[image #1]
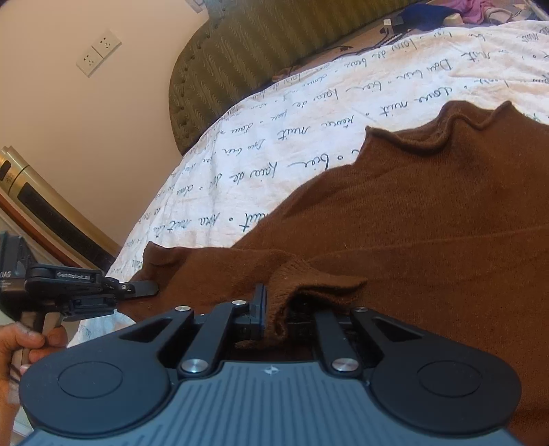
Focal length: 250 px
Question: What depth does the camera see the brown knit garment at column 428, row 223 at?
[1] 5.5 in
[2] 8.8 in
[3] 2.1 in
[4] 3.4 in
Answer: 1

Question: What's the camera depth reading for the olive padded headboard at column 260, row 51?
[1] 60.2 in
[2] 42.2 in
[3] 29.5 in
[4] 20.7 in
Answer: 3

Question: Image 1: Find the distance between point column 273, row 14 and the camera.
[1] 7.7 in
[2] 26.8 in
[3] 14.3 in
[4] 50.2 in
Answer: 2

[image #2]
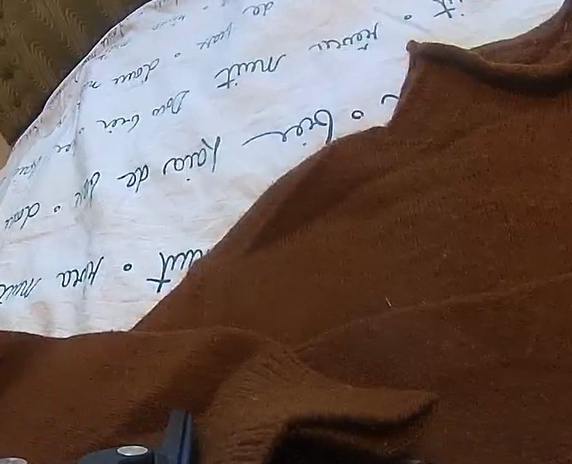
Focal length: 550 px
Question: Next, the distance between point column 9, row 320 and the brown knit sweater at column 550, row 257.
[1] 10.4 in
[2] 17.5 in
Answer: 1

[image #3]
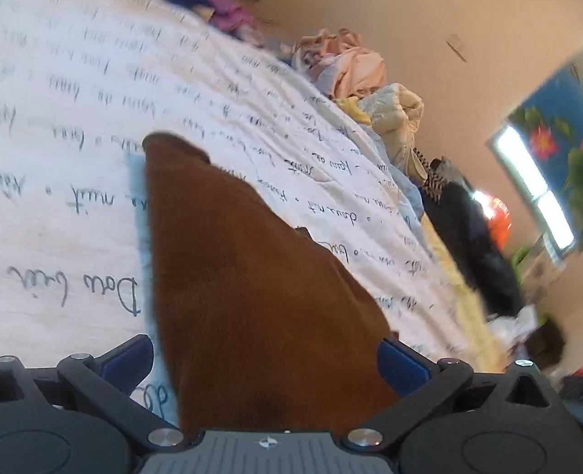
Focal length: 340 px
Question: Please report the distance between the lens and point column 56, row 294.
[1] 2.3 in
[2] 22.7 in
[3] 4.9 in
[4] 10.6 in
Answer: 3

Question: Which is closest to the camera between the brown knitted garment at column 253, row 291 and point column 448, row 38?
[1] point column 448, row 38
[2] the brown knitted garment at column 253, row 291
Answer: 2

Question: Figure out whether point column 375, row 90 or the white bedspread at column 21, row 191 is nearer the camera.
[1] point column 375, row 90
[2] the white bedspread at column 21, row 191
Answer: 2

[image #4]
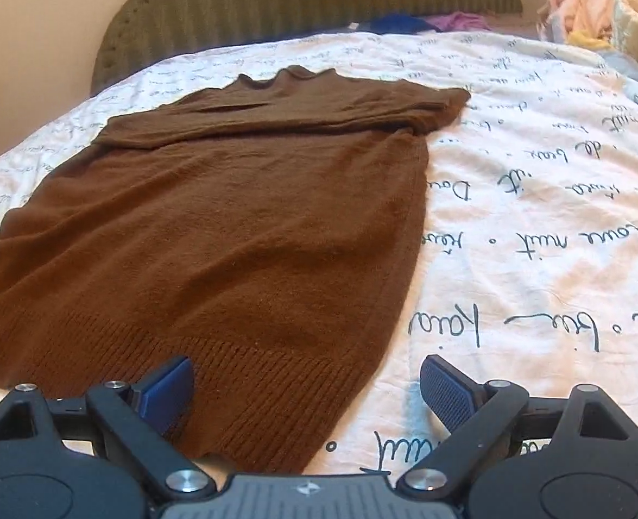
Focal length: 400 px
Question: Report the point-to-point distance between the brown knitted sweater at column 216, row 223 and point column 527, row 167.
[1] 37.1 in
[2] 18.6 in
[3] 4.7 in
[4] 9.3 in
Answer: 4

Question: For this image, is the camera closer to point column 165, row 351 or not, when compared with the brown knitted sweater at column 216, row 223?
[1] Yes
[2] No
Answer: 1

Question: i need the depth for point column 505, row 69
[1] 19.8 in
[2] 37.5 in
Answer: 1

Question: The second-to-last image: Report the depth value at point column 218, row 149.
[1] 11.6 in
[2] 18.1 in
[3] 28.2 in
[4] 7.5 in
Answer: 1

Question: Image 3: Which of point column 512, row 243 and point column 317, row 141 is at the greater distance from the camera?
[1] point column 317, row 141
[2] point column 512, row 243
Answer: 2

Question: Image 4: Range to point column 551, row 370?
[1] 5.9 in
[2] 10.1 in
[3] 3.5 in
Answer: 1

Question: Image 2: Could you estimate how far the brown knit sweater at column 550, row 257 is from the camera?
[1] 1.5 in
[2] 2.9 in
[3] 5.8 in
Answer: 3

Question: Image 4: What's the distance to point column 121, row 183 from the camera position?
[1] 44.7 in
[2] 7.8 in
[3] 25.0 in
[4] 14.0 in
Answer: 4

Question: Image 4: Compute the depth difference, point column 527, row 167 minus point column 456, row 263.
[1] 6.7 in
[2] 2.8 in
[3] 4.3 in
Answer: 2

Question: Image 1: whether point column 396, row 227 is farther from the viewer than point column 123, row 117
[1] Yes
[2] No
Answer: 2

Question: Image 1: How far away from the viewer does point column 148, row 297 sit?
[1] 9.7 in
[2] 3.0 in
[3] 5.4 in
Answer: 1

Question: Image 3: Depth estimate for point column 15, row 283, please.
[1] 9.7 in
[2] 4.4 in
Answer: 2

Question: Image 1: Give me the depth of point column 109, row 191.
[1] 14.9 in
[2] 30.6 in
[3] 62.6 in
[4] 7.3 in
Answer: 2

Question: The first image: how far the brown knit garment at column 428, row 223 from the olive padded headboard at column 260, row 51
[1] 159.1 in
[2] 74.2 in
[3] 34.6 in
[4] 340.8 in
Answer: 3

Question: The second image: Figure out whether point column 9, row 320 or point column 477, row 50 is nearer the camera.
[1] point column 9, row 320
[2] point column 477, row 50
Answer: 2

